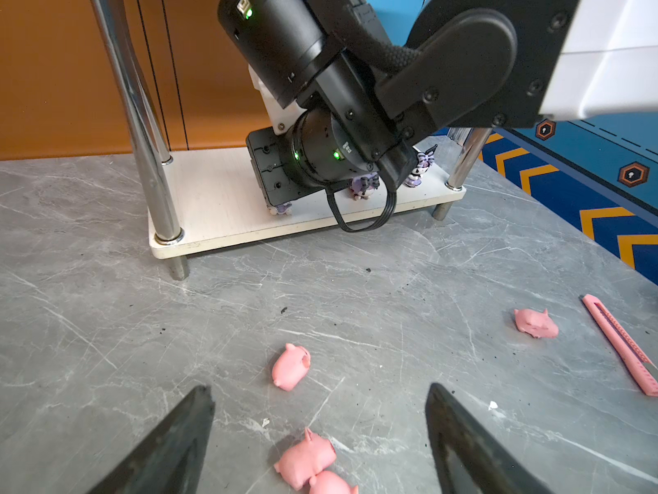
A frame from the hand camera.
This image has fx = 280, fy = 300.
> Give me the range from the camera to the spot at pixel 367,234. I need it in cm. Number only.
47.4
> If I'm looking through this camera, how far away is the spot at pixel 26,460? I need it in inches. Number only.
8.5
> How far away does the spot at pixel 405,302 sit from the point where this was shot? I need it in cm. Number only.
39.2
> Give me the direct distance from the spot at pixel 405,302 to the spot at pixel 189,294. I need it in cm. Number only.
28.6
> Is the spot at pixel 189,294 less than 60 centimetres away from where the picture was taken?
Yep
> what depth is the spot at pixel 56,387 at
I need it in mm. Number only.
250
